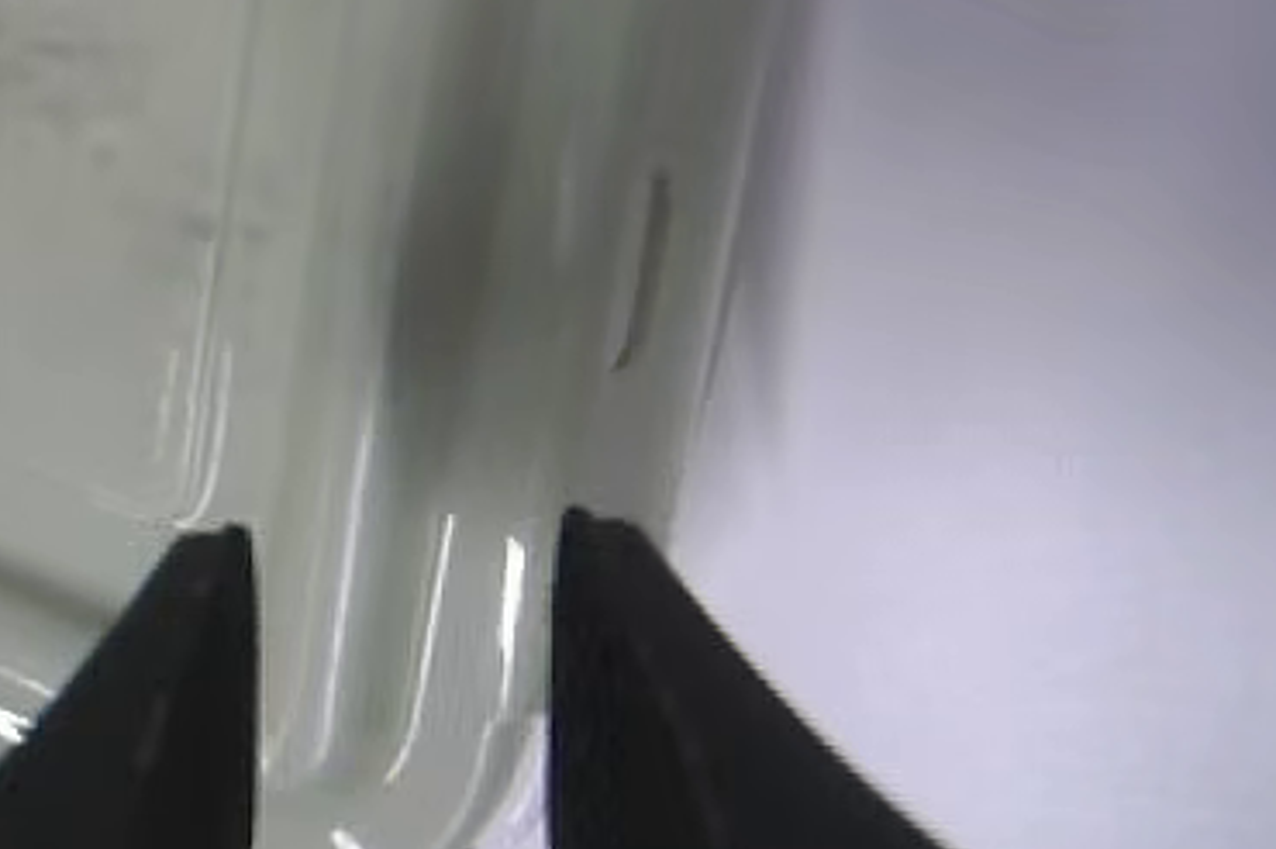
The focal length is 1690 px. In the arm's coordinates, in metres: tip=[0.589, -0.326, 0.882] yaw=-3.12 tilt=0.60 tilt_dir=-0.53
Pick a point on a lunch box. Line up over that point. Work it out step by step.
Lunch box: pixel (232, 143)
Where the gripper would land: (646, 490)
Error right in the picture ~ -0.032 m
Error up in the picture ~ 0.034 m
Picture right, in the arm's axes = (cos(yaw), sin(yaw)) = (cos(-3.12), sin(-3.12)) = (-1.000, -0.022)
Picture up, in the arm's axes = (-sin(yaw), cos(yaw)) = (0.022, -1.000)
Move = error right * picture right + error up * picture up = -0.032 * (-1.000, -0.022) + 0.034 * (0.022, -1.000) = (0.033, -0.033) m
Goal = tip + move = (0.589, -0.326) + (0.033, -0.033) = (0.622, -0.359) m
Length of the move = sqrt(0.033**2 + (-0.033)**2) = 0.047 m
Lined up before the move (within 0.02 m)? 0.047 >= 0.02, so no
